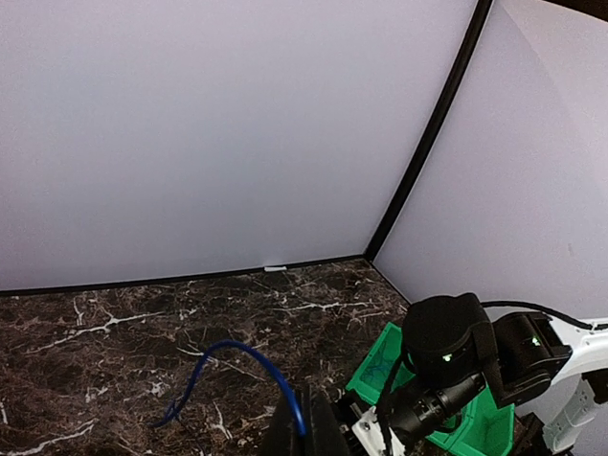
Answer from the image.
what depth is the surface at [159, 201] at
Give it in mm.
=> 581 mm
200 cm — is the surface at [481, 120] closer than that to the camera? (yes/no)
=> yes
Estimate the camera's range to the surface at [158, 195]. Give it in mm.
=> 572 mm
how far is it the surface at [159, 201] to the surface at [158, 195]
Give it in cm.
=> 1.4 cm
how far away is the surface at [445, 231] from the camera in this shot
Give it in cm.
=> 88.9 cm
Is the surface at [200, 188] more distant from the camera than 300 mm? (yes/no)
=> yes
